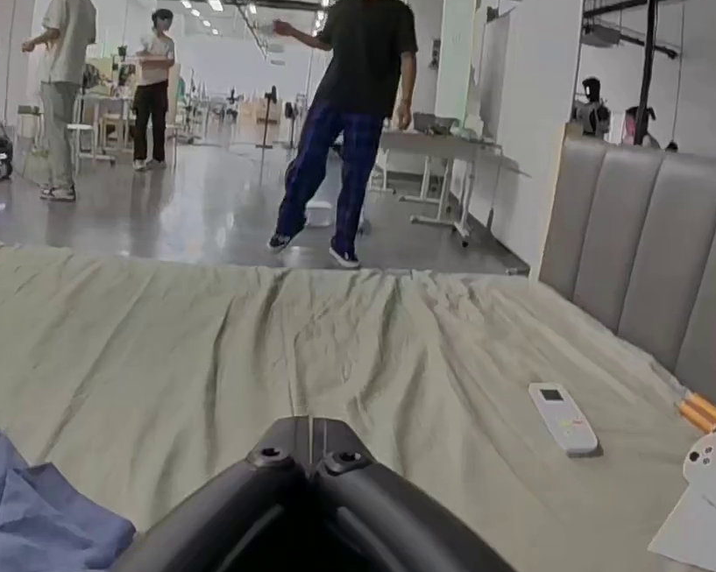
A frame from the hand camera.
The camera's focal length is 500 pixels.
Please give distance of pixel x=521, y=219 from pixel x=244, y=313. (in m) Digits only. 2.63
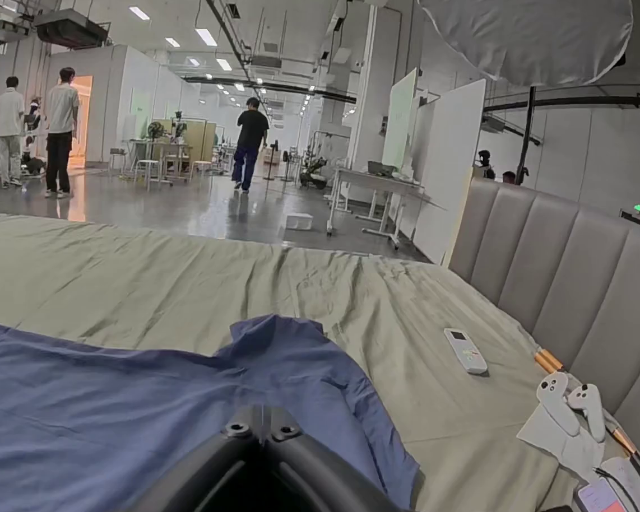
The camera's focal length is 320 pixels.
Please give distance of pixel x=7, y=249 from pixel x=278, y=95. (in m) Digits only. 7.39
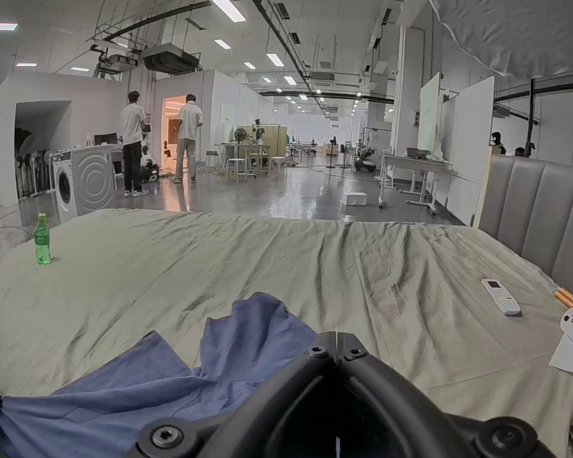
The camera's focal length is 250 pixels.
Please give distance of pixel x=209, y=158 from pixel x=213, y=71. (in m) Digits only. 2.65
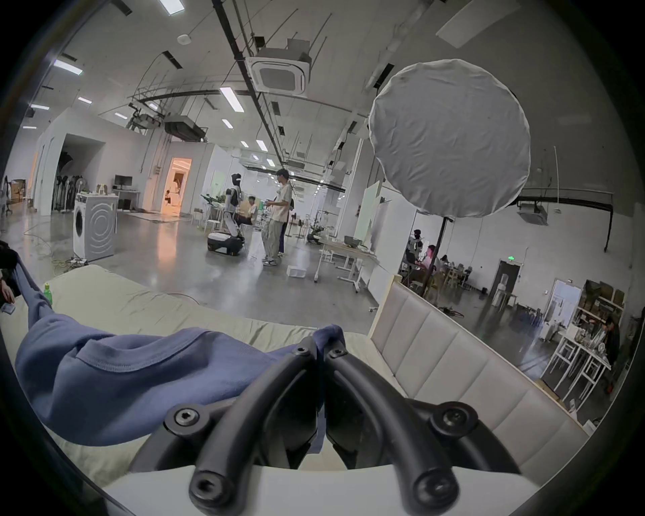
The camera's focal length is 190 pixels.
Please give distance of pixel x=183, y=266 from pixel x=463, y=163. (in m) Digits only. 3.28
